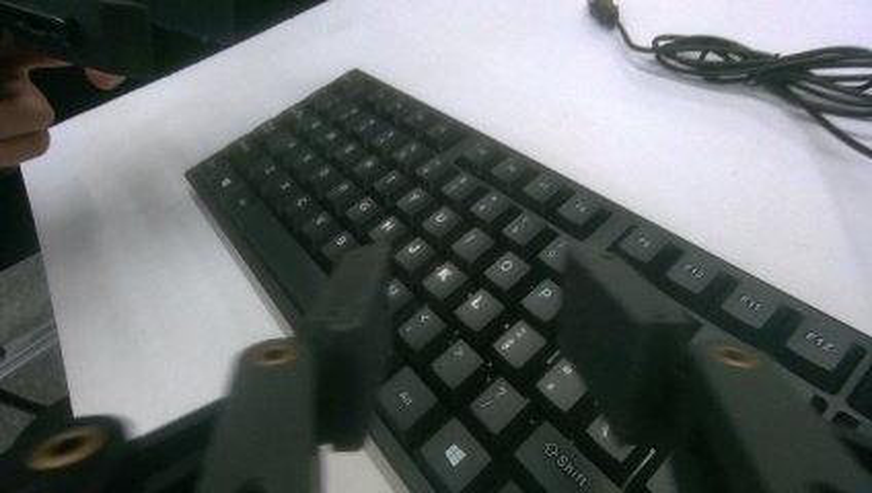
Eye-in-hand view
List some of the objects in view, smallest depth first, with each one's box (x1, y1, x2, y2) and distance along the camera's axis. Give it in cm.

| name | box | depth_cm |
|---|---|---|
| black keyboard | [187, 70, 872, 493] | 14.1 |
| coiled black cable | [588, 0, 872, 158] | 21.5 |

